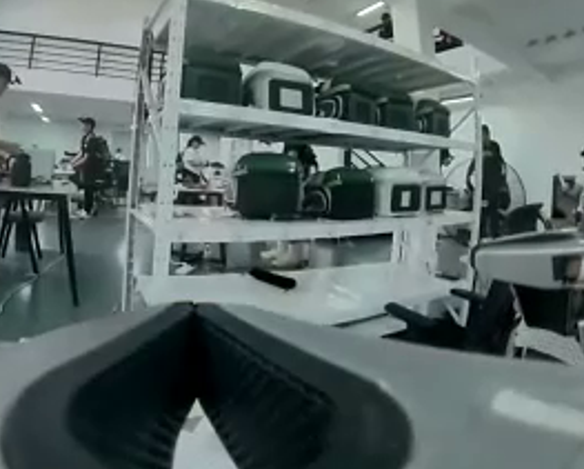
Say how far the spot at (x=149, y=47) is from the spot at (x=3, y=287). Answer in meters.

~1.85 meters

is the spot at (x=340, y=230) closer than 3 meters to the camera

Yes

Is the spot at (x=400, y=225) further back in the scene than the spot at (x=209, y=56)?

Yes

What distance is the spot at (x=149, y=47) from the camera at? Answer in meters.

~1.29 meters

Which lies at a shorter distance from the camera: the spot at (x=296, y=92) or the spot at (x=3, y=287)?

The spot at (x=296, y=92)

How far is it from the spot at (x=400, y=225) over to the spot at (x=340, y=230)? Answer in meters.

~0.40 meters

